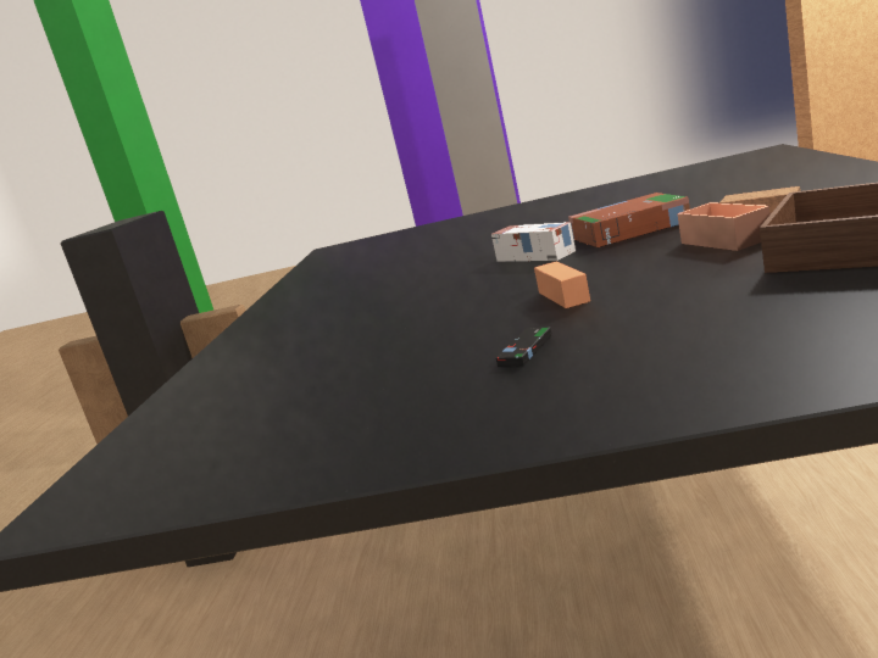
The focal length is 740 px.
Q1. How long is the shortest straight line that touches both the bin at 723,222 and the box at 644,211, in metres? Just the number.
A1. 0.09

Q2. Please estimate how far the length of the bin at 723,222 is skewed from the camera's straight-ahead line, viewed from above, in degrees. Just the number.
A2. 18

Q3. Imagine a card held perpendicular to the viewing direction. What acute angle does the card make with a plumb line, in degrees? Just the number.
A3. 17

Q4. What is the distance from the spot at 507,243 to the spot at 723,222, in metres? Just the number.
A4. 0.32

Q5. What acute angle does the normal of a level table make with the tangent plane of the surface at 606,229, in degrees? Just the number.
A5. 0

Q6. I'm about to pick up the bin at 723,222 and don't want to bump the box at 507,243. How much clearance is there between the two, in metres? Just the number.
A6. 0.15

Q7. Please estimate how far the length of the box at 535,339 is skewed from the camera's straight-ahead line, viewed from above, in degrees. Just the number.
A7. 33

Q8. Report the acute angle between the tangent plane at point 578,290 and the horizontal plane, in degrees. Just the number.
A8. 90

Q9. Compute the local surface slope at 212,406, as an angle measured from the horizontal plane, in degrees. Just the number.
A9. 0

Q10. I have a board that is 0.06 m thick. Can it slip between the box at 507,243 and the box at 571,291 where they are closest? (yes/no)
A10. yes

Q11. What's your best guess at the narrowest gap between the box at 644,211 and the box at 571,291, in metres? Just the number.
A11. 0.18

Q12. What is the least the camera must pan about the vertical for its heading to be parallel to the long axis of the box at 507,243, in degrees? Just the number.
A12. 40

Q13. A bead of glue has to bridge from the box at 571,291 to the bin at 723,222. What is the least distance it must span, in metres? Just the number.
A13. 0.19

